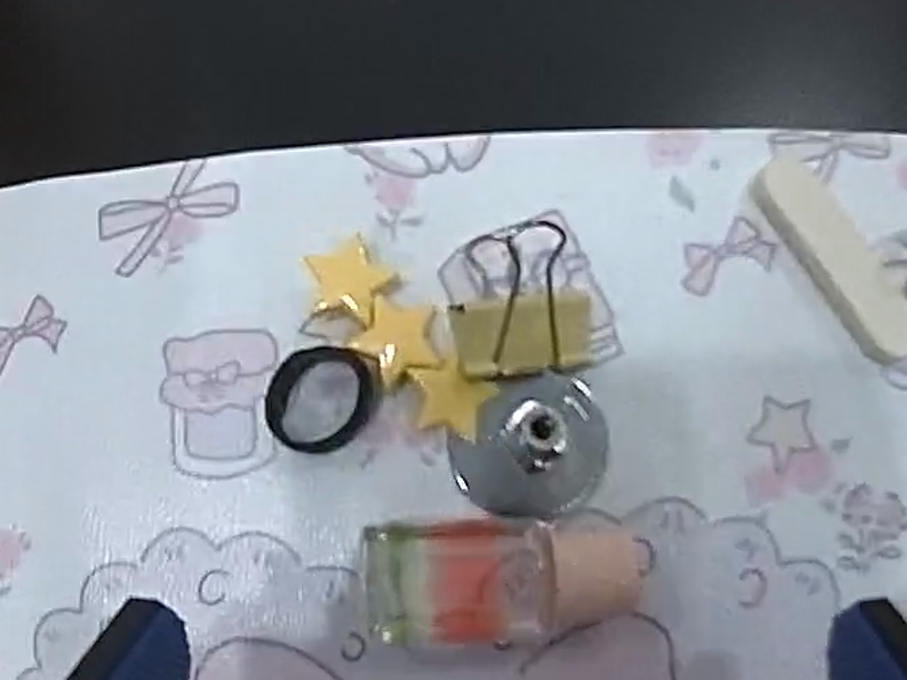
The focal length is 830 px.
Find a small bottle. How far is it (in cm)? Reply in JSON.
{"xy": [488, 579], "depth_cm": 17.9}
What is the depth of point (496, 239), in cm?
21.3
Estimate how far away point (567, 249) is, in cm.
21.4
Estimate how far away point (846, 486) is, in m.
0.21
